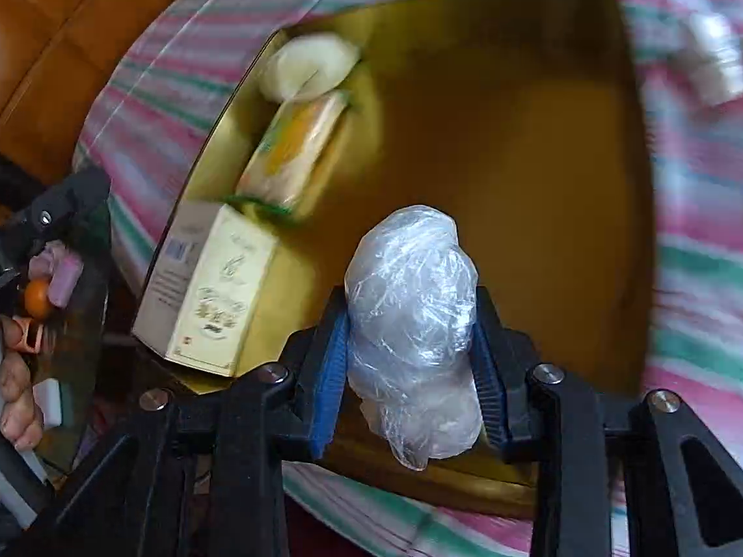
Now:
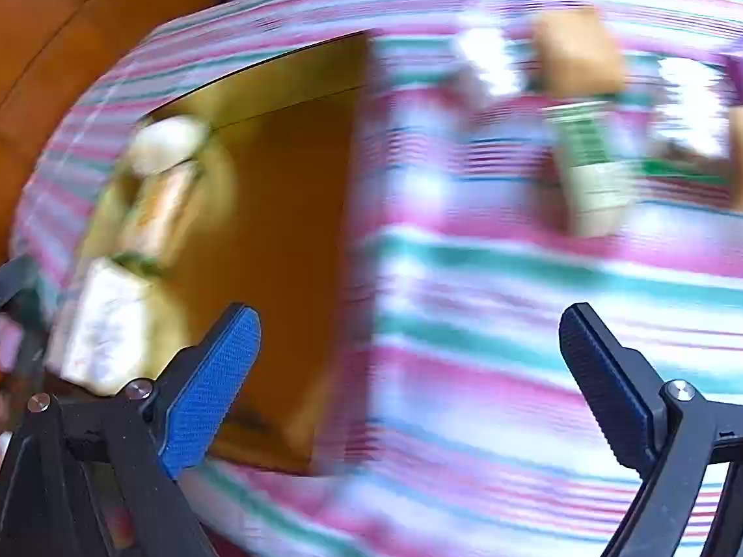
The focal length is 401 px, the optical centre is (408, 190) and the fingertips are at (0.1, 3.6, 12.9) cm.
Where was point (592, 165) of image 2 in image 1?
out of view
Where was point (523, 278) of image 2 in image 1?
out of view
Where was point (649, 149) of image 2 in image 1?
out of view
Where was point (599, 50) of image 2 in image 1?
out of view
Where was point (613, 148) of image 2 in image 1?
out of view
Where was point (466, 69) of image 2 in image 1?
[688, 54]
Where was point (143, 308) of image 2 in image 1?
[266, 268]
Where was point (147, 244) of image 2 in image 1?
[279, 189]
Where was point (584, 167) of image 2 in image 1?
out of view
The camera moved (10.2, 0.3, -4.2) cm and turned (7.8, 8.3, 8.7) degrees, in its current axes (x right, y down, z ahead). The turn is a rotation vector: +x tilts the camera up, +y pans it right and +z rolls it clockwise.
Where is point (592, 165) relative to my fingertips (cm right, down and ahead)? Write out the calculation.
In image 1: out of view, so can't triangulate
Depth ≈ 18.8 cm
Right of the camera ≈ 9.3 cm
Down from the camera ≈ -1.2 cm
From the fingertips = (right, down, depth) − fingertips = (9.3, -1.2, 18.8) − (0.1, 3.6, 12.9) = (9.2, -4.8, 5.9) cm
Between the fingers? no
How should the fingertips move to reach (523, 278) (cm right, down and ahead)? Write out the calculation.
In image 1: out of view, so can't triangulate
Depth ≈ 19.7 cm
Right of the camera ≈ 5.9 cm
Down from the camera ≈ 4.5 cm
From the fingertips = (right, down, depth) − fingertips = (5.9, 4.5, 19.7) − (0.1, 3.6, 12.9) = (5.8, 0.9, 6.8) cm
Between the fingers? no
